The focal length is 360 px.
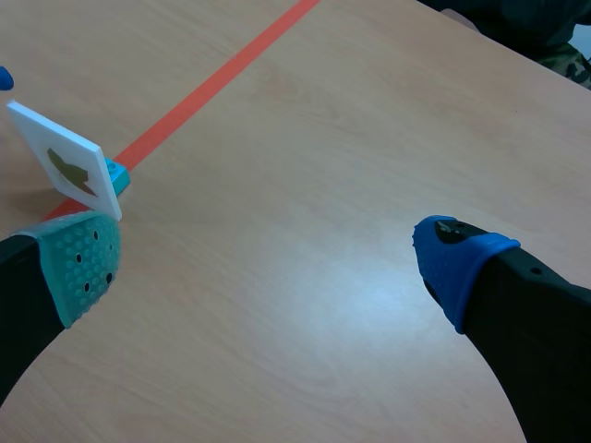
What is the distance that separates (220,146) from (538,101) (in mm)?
423

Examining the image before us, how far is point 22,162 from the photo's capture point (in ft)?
1.021

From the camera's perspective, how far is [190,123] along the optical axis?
1.192 feet

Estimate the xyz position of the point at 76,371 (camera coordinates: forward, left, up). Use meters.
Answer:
(0.247, 0.156, -0.105)

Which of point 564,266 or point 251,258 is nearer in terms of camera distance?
point 251,258

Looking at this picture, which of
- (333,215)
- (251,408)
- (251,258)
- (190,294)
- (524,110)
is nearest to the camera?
(251,408)

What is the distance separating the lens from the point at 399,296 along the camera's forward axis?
12.42 inches

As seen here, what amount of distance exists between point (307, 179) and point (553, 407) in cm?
30.4

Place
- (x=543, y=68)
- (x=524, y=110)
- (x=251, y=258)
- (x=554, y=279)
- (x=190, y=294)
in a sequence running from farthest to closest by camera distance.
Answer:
1. (x=543, y=68)
2. (x=524, y=110)
3. (x=251, y=258)
4. (x=190, y=294)
5. (x=554, y=279)

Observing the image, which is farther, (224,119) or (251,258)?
(224,119)

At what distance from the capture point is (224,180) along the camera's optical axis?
340 millimetres

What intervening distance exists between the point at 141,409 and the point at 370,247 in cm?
22.1

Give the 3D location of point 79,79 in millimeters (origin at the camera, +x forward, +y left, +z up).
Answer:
(365, 226, 143)

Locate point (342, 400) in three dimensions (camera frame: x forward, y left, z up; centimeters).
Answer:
(26.9, -3.1, -13.5)

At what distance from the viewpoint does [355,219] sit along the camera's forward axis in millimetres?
345

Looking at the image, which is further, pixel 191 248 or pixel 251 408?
pixel 191 248

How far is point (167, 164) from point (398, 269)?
234 mm

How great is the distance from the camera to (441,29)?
1.694 feet

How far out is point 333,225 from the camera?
337 mm

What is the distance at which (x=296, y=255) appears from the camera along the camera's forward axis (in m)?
0.317

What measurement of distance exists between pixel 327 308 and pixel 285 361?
0.177 ft

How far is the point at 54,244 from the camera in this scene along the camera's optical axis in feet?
0.285

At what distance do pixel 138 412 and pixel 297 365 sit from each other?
11.5 cm
